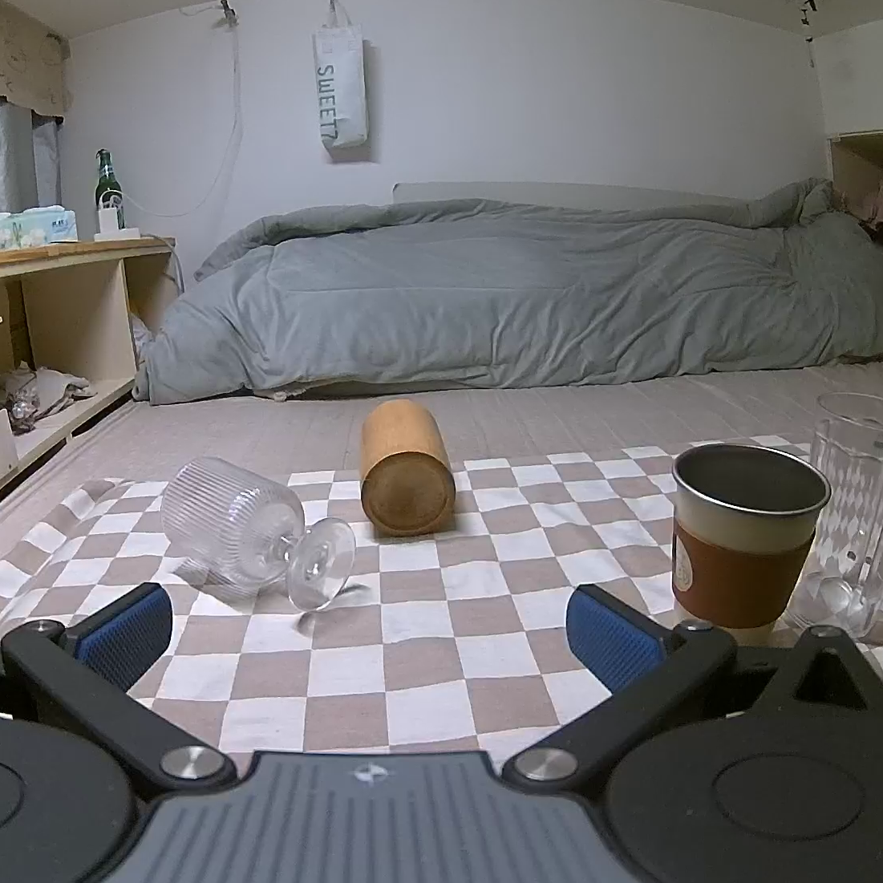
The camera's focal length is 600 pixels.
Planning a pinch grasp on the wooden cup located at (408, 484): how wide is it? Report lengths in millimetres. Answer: 63 mm
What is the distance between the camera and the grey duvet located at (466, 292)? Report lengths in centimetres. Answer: 110.7 cm
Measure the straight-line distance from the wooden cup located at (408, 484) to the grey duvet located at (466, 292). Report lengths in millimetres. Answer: 767 mm
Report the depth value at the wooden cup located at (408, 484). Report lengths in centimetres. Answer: 42.8 cm
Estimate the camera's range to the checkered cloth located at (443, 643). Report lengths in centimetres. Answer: 31.7 cm
